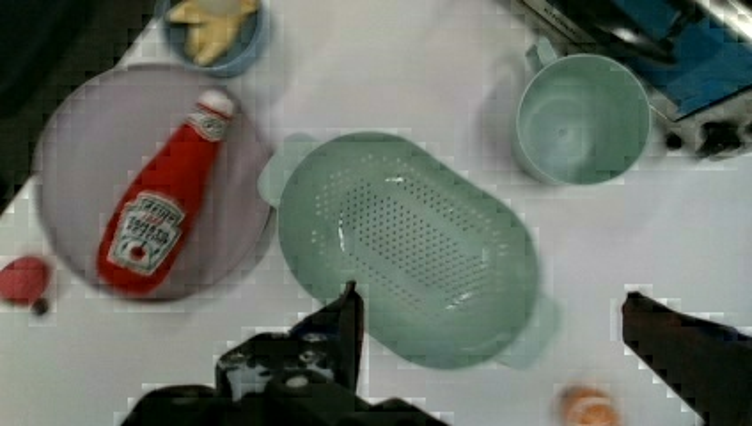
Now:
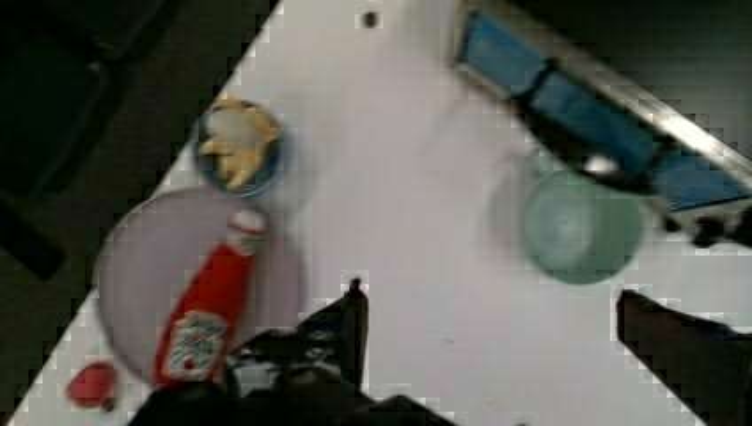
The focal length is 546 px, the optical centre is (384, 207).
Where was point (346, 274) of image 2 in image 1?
hidden
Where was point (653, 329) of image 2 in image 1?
on the gripper
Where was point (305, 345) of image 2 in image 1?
on the gripper
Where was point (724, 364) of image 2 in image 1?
on the gripper
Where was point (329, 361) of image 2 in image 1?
on the gripper
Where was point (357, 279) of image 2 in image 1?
hidden
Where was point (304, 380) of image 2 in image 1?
on the gripper
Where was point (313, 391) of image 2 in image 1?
on the gripper
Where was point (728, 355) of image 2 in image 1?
on the gripper
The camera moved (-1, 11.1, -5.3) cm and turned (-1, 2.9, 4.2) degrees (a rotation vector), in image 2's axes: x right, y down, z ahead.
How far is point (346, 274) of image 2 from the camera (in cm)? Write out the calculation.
In image 1: hidden, so can't triangulate
Depth: about 61.0 cm
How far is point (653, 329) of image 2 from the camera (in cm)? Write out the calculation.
In image 1: it moves with the camera, so can't triangulate
Depth: about 15.2 cm
